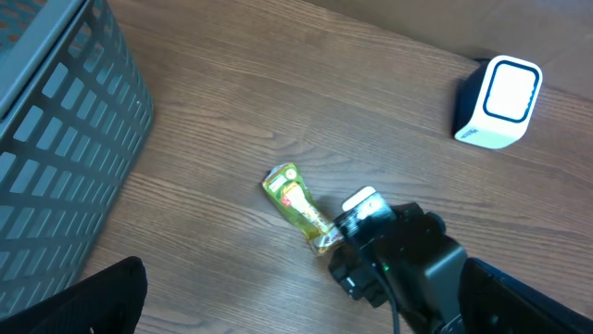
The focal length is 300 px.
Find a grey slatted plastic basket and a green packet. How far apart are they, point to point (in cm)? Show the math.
Grey slatted plastic basket: at (77, 101), depth ~ 25.0 cm
Green packet: at (289, 194), depth ~ 40.2 cm
Difference across the image ~ 19.7 cm
Depth difference = 40.2 - 25.0 = 15.2 cm
Distance = sqrt(difference across the image**2 + depth difference**2) = sqrt(19.7**2 + 15.2**2) = 24.9 cm
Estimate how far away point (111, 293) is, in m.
0.077
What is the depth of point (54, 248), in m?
0.291
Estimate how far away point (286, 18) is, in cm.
52.0
